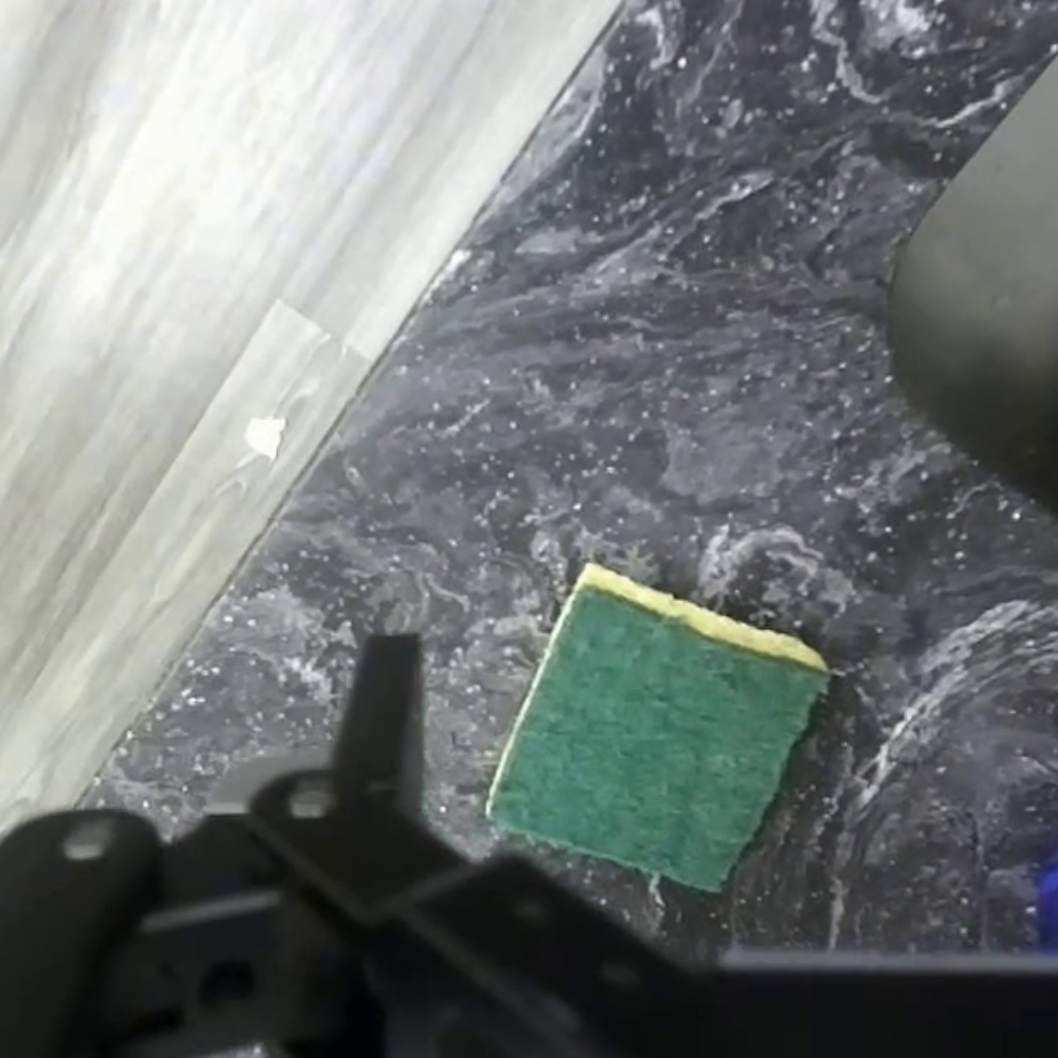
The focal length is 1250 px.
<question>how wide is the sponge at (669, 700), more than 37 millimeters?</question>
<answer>Yep.</answer>
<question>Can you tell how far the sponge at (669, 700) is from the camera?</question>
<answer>Estimated at 33.4 centimeters.</answer>
